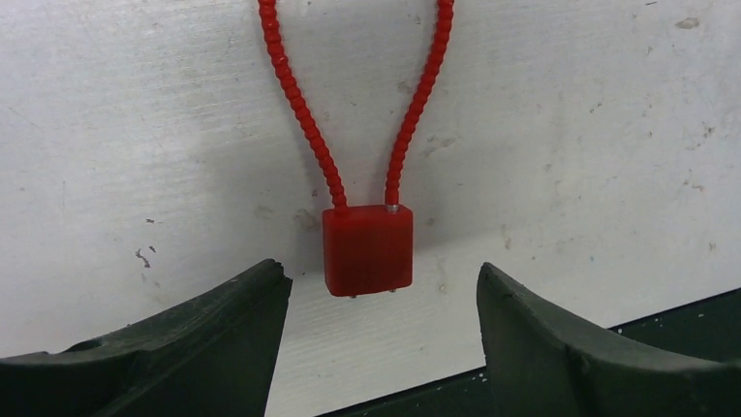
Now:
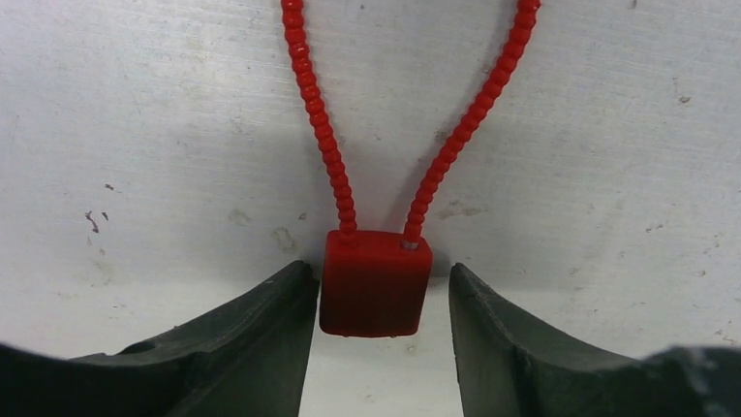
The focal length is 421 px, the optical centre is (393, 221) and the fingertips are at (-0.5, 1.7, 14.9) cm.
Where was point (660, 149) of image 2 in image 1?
[572, 41]
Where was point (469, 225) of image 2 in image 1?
[450, 155]
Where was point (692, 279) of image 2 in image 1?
[643, 142]
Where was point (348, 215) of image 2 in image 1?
[337, 190]
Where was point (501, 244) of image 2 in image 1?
[481, 163]
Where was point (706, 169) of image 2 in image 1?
[613, 45]
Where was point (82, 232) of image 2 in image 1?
[137, 271]
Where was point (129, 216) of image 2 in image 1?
[172, 243]
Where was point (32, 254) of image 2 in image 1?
[98, 307]
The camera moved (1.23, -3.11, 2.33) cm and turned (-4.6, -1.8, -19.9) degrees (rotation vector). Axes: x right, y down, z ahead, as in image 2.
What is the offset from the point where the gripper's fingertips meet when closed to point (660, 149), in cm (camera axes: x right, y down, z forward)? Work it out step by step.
Match in image 1: (572, 41)
Lens distortion: small
Corrected for the turn = (572, 41) rotated by (4.6, 1.8, 19.9) degrees = (653, 76)
Disparity in y = 76 - 149 = -73 px
Pixels from centre = 76 - 221 = -145 px
Depth = (focal length * move down - pixels from centre * move ahead) / disparity = (421 * (-3.11) - (-145) * 2.33) / (-73) = (-1309.31 - (-337.85)) / (-73) = -971.46 / (-73) = 13.3 cm
Right of the camera ~ 8.6 cm
Down from the camera ~ -2.3 cm
From the fingertips = (right, down, depth) - fingertips = (8.6, -2.3, 13.3) - (-0.5, 1.7, 14.9) = (9.1, -4.0, -1.6) cm
Between the fingers? no
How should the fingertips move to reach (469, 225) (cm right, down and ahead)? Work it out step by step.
Match in image 1: (450, 155)
Lens distortion: small
Corrected for the turn = (450, 155) rotated by (4.6, 1.8, 19.9) degrees = (490, 146)
Disparity in y = 146 - 225 = -79 px
Pixels from centre = 146 - 221 = -75 px
Depth = (focal length * move down - pixels from centre * move ahead) / disparity = (421 * (-3.11) - (-75) * 2.33) / (-79) = (-1309.31 - (-174.75)) / (-79) = -1134.56 / (-79) = 14.4 cm
Right of the camera = (x - centre x) * depth / focal length = (469 - 393) * 14.4 / 421 = 2.6 cm
Down from the camera = (y - centre y) * depth / focal length = (225 - 221) * 14.4 / 421 = 0.1 cm
From the fingertips = (right, down, depth) - fingertips = (2.6, 0.1, 14.4) - (-0.5, 1.7, 14.9) = (3.1, -1.6, -0.5) cm
Between the fingers? maybe
